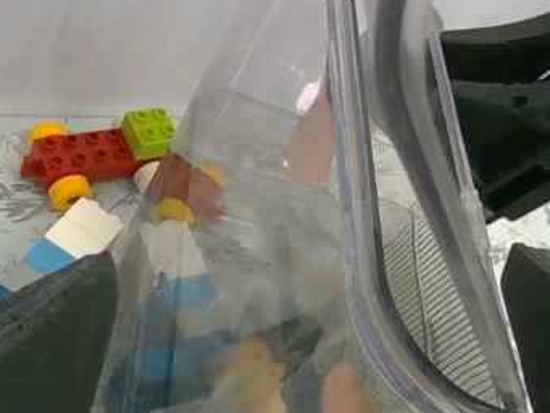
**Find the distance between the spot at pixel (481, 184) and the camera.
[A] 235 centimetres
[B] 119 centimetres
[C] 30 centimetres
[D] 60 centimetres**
[C] 30 centimetres

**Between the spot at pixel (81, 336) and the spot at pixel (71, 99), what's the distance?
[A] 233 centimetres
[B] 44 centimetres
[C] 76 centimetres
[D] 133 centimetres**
[B] 44 centimetres

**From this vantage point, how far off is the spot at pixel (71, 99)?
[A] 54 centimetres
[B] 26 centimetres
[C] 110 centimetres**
[A] 54 centimetres

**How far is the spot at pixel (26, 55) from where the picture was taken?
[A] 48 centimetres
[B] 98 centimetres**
[A] 48 centimetres

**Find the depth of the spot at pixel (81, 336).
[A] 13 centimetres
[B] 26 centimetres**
[A] 13 centimetres

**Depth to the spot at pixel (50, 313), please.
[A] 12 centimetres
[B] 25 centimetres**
[A] 12 centimetres

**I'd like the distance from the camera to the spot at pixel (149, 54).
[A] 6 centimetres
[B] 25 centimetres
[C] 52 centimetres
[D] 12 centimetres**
[C] 52 centimetres

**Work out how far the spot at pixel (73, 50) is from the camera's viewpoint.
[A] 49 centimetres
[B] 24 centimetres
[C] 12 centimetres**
[A] 49 centimetres

